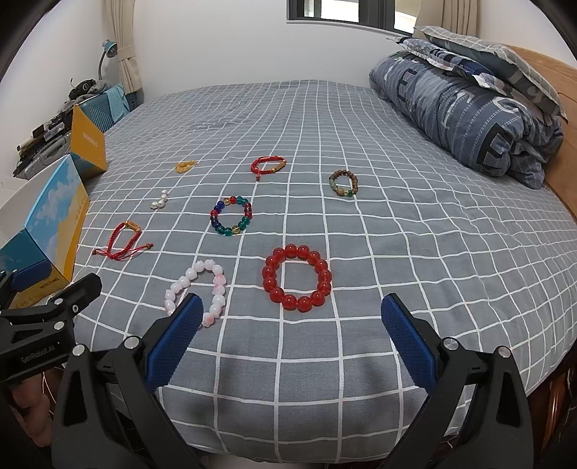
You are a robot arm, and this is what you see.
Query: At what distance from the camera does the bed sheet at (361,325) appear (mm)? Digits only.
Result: 178
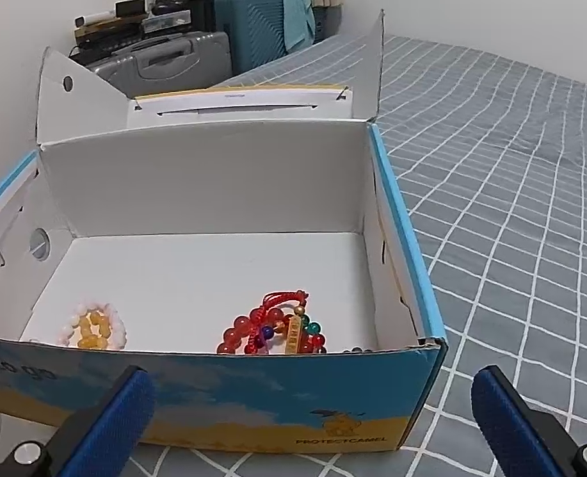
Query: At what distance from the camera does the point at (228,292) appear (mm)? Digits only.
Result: 336
